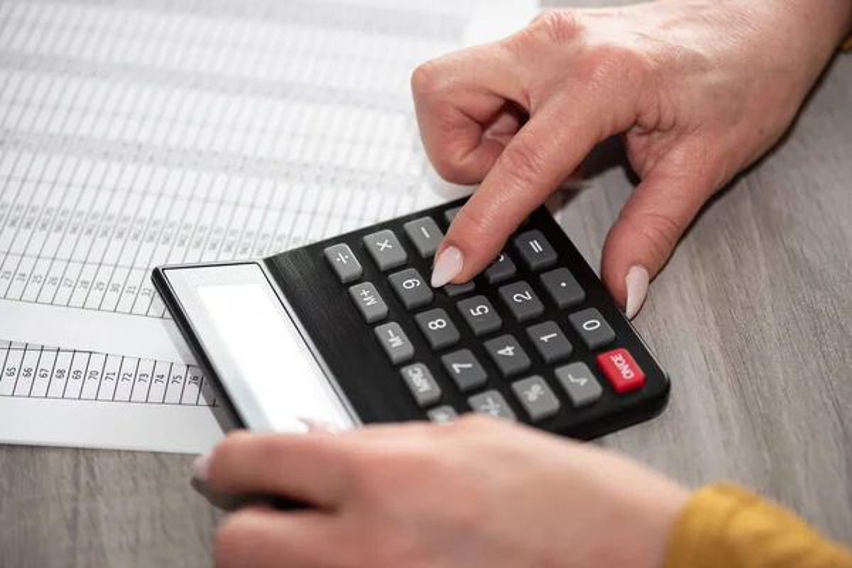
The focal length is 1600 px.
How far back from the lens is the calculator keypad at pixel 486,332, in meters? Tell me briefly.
The calculator keypad at pixel 486,332 sits 0.430 meters from the camera.

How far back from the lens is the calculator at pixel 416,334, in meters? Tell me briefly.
The calculator at pixel 416,334 sits 0.429 meters from the camera.

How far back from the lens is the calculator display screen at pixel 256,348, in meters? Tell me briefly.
The calculator display screen at pixel 256,348 sits 0.421 meters from the camera.

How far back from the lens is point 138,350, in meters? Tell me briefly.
Point 138,350 sits 0.443 meters from the camera.

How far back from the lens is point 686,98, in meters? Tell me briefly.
Point 686,98 sits 0.473 meters from the camera.

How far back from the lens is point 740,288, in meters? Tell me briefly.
Point 740,288 sits 0.460 meters from the camera.

